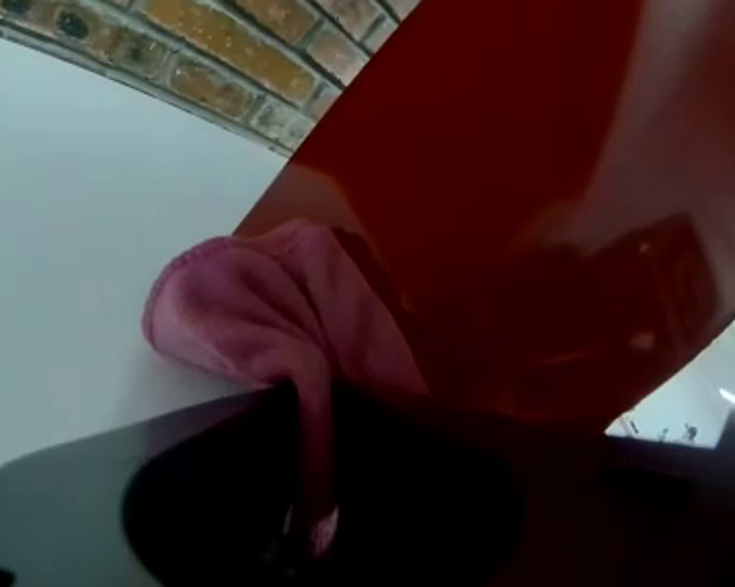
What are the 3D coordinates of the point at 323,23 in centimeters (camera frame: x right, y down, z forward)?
(-4.1, -31.5, 27.4)

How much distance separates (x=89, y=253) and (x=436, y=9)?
0.836ft

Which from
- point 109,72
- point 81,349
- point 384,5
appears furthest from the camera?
point 384,5

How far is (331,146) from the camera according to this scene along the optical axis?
0.15 metres

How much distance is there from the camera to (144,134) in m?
0.22

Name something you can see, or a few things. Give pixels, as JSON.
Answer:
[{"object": "cloth", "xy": [263, 310]}]

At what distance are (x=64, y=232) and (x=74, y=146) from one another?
0.09 meters

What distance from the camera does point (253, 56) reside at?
0.27 meters

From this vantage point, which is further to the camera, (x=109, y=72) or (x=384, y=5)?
(x=384, y=5)

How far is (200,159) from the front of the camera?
0.28 m

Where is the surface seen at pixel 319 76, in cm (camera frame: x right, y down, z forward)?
(-5.5, -28.1, 33.5)

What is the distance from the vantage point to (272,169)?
1.255ft

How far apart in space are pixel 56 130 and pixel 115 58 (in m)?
0.12

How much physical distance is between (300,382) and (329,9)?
15.36 inches

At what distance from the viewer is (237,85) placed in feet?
0.95

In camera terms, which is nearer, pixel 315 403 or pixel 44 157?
pixel 315 403

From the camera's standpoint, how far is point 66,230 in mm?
143

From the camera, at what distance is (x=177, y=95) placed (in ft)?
0.85
